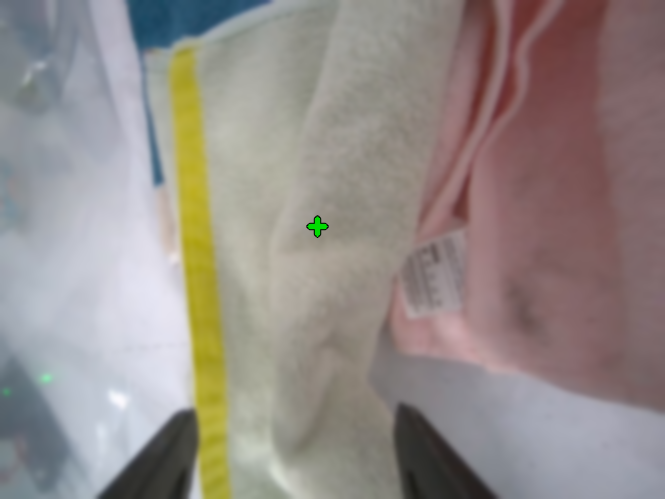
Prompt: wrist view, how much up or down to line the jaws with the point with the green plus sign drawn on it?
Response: 1.8 inches up

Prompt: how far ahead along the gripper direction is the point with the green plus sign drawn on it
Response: 1.9 inches

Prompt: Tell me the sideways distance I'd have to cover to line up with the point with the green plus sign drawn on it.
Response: 0.3 inches to the right

